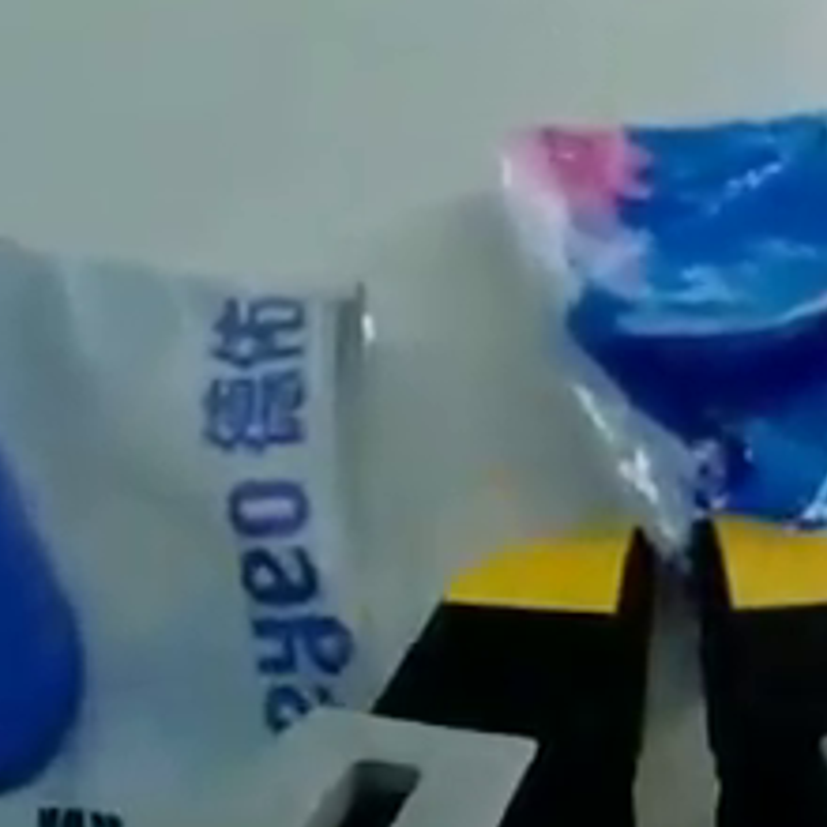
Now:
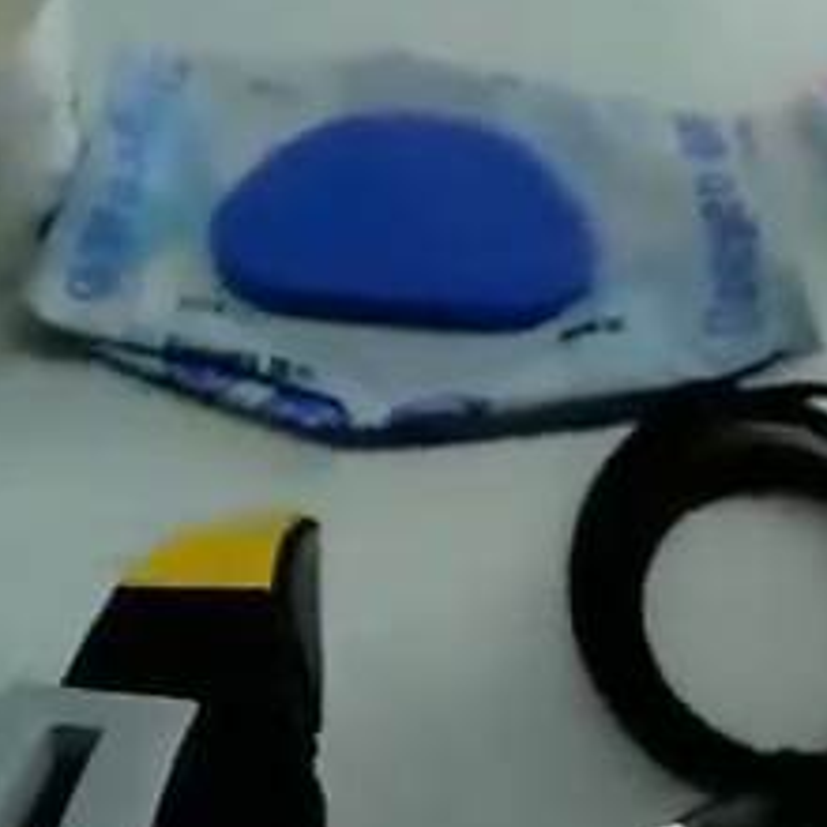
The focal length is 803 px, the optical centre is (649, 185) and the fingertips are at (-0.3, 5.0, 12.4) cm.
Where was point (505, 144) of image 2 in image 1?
out of view
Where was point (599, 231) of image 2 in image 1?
[73, 593]
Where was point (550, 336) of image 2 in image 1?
[28, 819]
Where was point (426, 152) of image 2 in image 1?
out of view
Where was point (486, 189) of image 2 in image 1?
out of view
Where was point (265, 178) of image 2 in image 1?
out of view
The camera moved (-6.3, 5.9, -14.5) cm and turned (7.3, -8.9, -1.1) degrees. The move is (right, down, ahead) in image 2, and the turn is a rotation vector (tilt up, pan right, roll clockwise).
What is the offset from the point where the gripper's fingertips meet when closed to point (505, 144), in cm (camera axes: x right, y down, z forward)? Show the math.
In image 1: out of view, so can't triangulate
Depth by eye ≈ 24.9 cm
Right of the camera = (x − centre x) × depth / focal length = (505 − 649) × 24.9 / 803 = -4.5 cm
Down from the camera = (y − centre y) × depth / focal length = (144 − 185) × 24.9 / 803 = -1.3 cm
From the fingertips = (right, down, depth) − fingertips = (-4.5, -1.3, 24.9) − (-0.3, 5.0, 12.4) = (-4.2, -6.3, 12.5) cm
Between the fingers? no
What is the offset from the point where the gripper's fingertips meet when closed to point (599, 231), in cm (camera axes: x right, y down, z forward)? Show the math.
In image 1: (73, 593)
Lens distortion: too large to triangulate
Depth by eye ≈ 23.6 cm
Right of the camera = (x − centre x) × depth / focal length = (599 − 649) × 23.6 / 803 = -1.5 cm
Down from the camera = (y − centre y) × depth / focal length = (231 − 185) × 23.6 / 803 = 1.4 cm
From the fingertips = (right, down, depth) − fingertips = (-1.5, 1.4, 23.6) − (-0.3, 5.0, 12.4) = (-1.2, -3.6, 11.2) cm
Between the fingers? no
